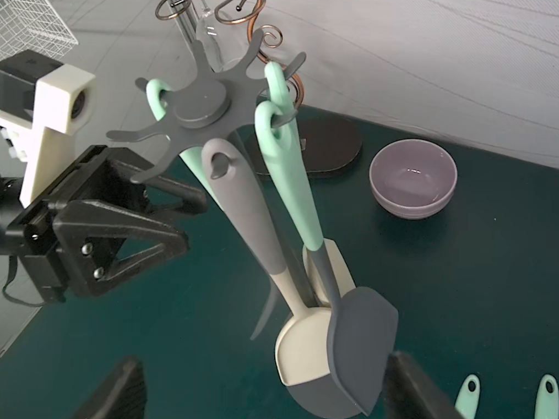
Q: Determine the displacement, expressed in the gripper frame, that brings the fingertips to the hub at (197, 108). Measure in centimetres. Roughly is fine.
A: 4 centimeters to the left; 2 centimeters up; 14 centimeters forward.
